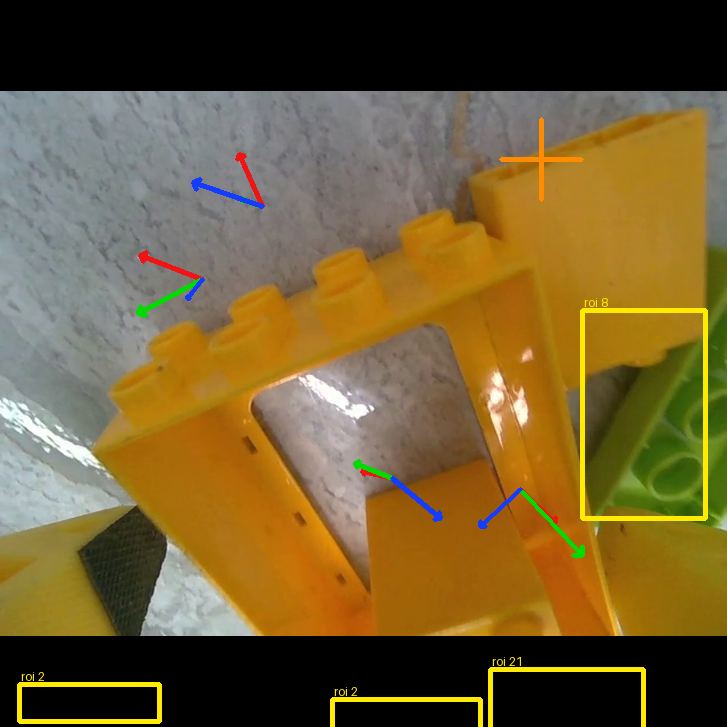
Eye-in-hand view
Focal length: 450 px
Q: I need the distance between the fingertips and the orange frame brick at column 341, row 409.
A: 27 millimeters
